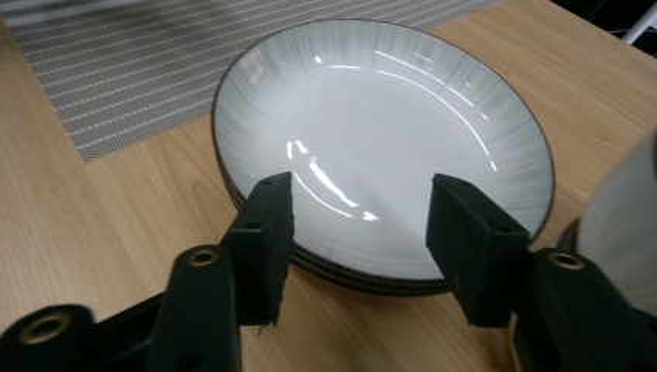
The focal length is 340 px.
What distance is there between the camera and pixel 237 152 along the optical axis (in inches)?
6.90

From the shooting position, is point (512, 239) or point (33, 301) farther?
point (33, 301)

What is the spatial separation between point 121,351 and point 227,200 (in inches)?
5.27

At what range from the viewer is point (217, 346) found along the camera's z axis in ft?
0.159

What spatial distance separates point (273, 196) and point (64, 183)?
16.4 cm

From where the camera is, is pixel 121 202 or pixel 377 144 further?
pixel 377 144

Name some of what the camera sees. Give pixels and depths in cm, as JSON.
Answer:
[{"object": "plates", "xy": [388, 140], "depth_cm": 22.5}]

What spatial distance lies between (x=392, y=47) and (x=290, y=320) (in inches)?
7.45

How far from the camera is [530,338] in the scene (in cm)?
6.5

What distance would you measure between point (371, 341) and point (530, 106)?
24.2cm

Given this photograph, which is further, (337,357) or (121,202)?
(121,202)

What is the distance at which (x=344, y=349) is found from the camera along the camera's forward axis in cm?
15.6

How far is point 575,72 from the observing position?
0.328 meters

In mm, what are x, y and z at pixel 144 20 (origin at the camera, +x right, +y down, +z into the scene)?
(-151, -135, 275)

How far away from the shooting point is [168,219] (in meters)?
0.181

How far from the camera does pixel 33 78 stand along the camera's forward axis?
0.732 ft

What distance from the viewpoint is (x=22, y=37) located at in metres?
0.243

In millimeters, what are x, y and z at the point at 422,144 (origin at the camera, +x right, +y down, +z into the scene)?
(63, -27, 226)
